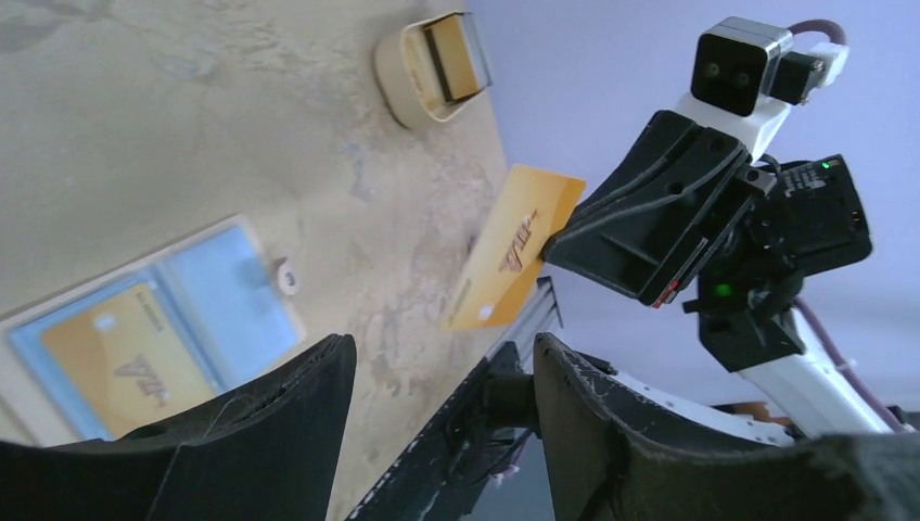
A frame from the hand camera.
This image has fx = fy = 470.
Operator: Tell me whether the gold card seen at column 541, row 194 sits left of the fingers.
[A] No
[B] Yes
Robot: A
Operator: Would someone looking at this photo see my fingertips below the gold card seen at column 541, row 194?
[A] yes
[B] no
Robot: A
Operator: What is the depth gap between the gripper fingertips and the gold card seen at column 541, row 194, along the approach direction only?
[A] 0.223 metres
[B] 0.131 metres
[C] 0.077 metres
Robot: C
